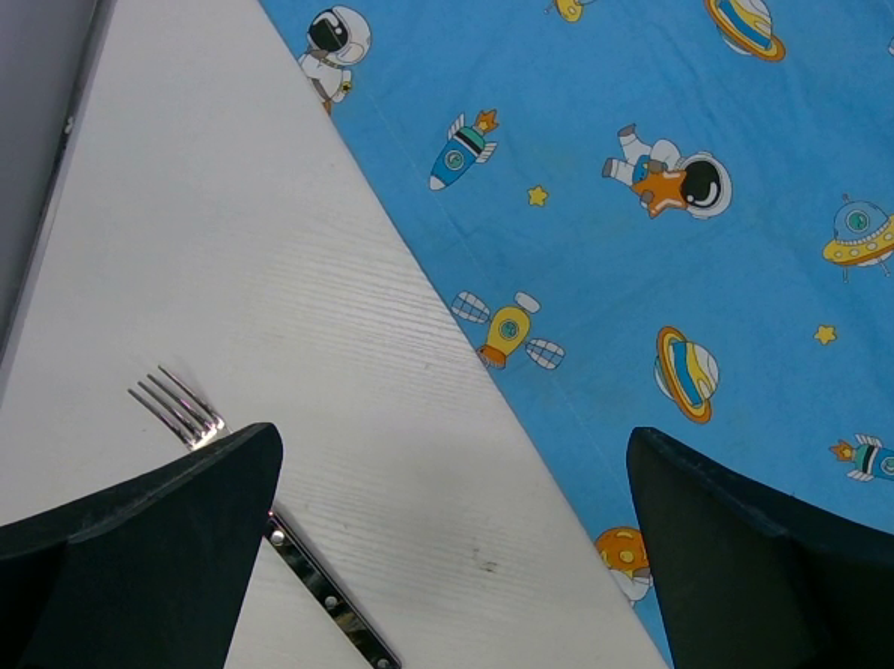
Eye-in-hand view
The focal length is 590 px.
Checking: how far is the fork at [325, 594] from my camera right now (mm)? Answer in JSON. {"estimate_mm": 319}
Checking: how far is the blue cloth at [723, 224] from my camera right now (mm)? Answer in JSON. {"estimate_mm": 347}
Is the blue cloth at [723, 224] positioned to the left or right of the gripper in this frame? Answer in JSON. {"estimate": "right"}
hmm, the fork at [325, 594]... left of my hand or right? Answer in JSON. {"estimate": "left"}
